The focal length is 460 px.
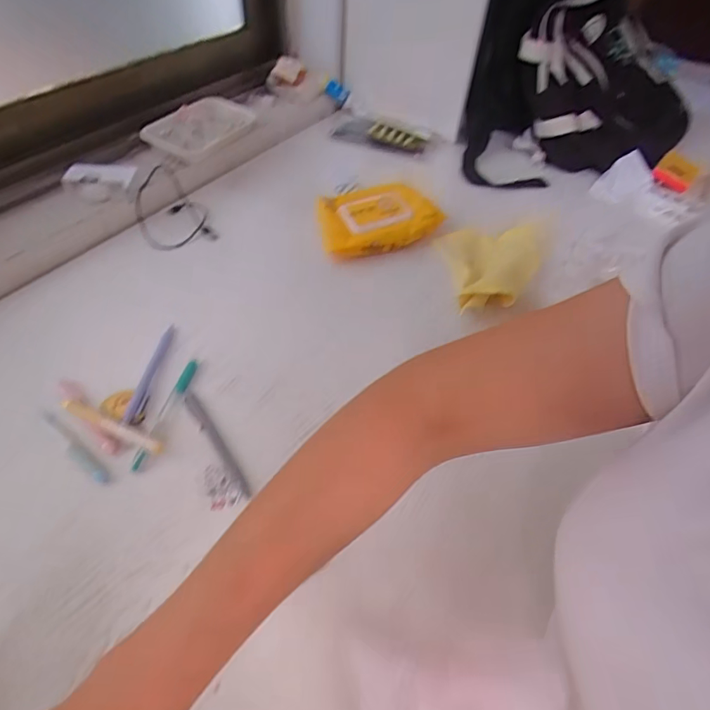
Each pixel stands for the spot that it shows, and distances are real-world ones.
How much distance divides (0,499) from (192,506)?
0.539 ft

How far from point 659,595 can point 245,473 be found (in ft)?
1.095

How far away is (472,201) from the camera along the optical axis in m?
0.752

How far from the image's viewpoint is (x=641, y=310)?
20.2 centimetres

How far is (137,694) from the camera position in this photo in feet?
0.645

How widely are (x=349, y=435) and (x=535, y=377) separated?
11.2 cm

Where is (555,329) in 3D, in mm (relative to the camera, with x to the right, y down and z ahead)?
(112, -14, 259)

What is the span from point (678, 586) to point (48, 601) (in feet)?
1.378

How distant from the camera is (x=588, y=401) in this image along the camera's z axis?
0.833 feet

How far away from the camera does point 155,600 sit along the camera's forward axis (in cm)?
36.3

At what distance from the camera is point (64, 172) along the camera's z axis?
0.640m

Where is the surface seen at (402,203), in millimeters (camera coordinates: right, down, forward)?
(68, -215, 657)

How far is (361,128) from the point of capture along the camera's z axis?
0.863m

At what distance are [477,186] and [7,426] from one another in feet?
2.361

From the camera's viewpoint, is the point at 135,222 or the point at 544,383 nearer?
the point at 544,383

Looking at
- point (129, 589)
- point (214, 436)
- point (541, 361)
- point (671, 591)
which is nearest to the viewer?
point (671, 591)

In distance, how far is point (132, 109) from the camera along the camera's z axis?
756 millimetres

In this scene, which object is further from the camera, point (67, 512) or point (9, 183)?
point (9, 183)

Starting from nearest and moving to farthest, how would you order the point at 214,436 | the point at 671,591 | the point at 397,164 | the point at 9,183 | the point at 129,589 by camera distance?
1. the point at 671,591
2. the point at 129,589
3. the point at 214,436
4. the point at 9,183
5. the point at 397,164

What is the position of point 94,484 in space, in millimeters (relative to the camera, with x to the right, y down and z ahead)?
(-234, 116, 415)

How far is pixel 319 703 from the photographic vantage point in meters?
0.302

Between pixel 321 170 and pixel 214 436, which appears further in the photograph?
pixel 321 170

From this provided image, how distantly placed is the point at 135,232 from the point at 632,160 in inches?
31.51
